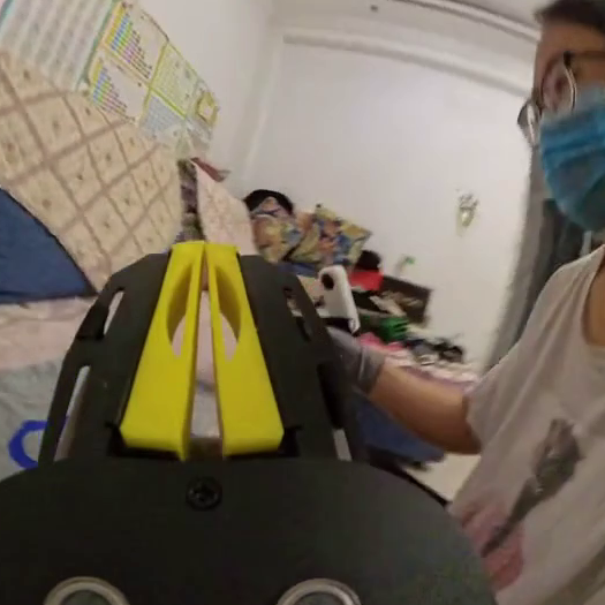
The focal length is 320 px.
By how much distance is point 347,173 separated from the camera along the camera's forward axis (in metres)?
4.22

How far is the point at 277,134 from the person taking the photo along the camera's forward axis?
13.658 ft

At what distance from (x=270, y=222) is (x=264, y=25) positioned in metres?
2.93

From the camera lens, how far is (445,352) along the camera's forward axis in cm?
274.1

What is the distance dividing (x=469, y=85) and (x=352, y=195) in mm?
2510

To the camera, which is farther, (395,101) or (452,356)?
(395,101)

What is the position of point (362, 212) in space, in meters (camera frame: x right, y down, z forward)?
(0.843, -1.178, 4.301)

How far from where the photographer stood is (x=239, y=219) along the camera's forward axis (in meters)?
2.95

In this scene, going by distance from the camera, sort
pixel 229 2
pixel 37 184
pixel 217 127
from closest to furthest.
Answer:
pixel 37 184 → pixel 229 2 → pixel 217 127

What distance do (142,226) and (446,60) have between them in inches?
186.26

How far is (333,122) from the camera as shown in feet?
13.44

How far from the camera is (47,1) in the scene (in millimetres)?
751

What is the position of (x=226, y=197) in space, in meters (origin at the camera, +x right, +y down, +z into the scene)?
(-0.653, -0.925, 2.690)

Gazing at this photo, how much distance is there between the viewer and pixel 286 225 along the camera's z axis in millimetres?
3781

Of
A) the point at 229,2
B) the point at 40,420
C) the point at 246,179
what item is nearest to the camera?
the point at 40,420

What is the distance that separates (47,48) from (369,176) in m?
3.97

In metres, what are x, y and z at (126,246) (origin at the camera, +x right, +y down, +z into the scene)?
(-0.830, -0.255, 1.353)

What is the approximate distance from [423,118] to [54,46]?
4.46 m

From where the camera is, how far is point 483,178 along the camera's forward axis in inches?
160.72

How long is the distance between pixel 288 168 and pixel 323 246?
1.22 metres

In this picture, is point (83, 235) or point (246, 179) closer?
point (83, 235)

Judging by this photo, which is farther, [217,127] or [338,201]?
[338,201]

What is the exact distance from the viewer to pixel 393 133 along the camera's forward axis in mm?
4081
